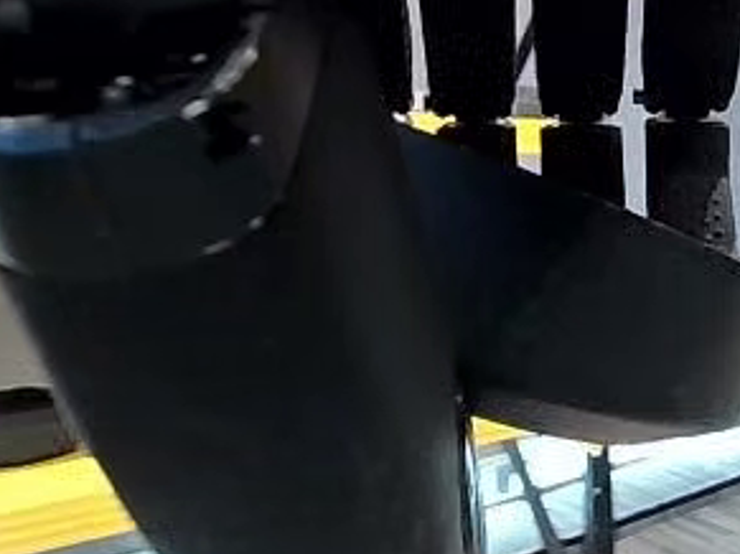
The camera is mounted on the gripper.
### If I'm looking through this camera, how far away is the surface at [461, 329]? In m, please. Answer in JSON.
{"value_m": 0.092}

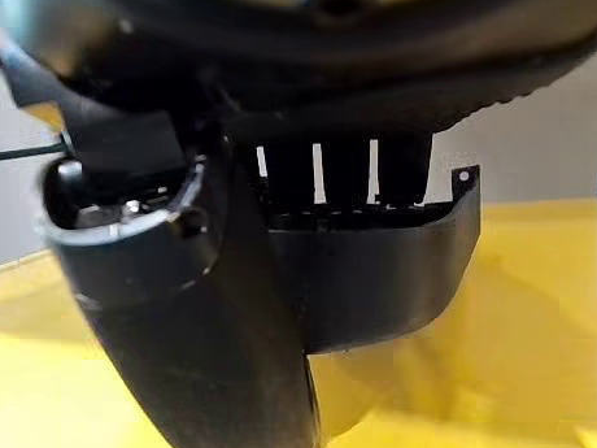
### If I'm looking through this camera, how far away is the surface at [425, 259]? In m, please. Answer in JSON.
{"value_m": 0.088}

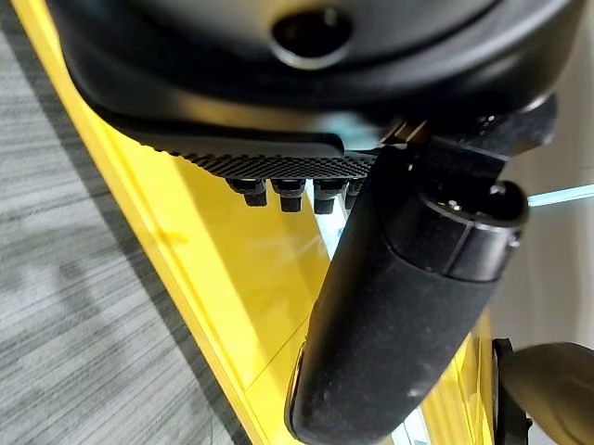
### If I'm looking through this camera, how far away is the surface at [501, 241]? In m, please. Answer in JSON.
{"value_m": 0.057}

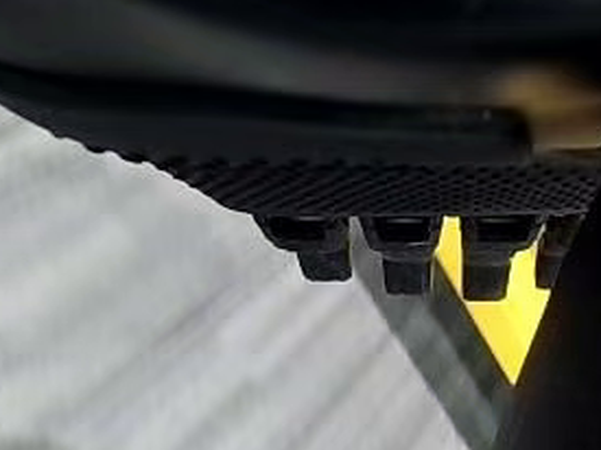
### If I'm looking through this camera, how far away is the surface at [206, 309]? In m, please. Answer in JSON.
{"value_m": 0.762}

